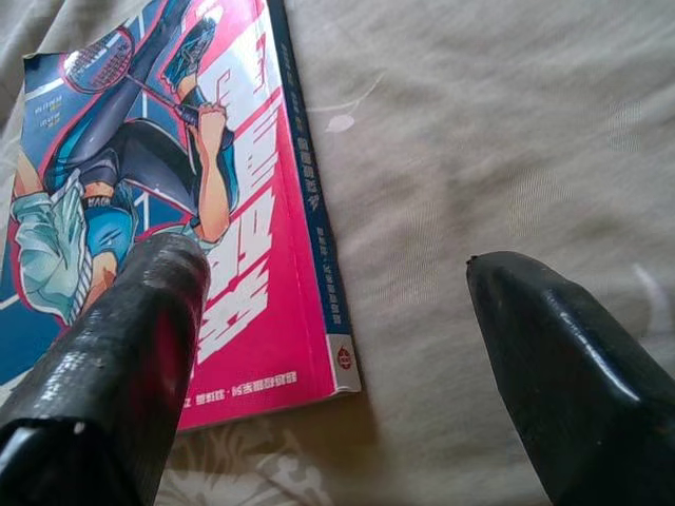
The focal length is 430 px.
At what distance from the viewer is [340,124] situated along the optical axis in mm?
150

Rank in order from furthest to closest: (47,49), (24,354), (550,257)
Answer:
(47,49), (24,354), (550,257)

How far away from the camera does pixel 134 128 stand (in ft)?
0.615

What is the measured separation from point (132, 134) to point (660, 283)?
0.199 m

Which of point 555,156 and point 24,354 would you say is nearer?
point 555,156

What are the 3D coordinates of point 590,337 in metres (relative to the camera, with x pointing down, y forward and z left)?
(0.013, 0.062, -0.038)

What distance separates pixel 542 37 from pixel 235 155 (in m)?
0.110

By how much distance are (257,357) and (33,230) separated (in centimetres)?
13.5

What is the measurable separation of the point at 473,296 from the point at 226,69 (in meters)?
0.139

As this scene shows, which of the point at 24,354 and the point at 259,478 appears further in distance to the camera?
the point at 24,354

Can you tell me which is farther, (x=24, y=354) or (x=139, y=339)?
(x=24, y=354)

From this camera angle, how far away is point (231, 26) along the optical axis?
180 millimetres

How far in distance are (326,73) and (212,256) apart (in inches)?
3.18

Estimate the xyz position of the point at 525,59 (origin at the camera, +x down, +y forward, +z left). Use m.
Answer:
(-0.059, 0.129, -0.058)

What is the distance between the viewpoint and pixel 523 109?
12.5cm

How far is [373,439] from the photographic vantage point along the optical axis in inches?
4.74

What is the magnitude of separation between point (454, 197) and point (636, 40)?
0.216 ft

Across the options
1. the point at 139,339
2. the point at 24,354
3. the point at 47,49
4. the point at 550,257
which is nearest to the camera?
the point at 139,339

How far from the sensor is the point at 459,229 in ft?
0.403

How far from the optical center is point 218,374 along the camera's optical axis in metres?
0.134

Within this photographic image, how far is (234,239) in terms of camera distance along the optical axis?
0.482 ft

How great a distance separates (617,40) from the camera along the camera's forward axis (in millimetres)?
119

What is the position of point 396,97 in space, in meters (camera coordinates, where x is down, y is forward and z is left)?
(-0.052, 0.144, -0.020)
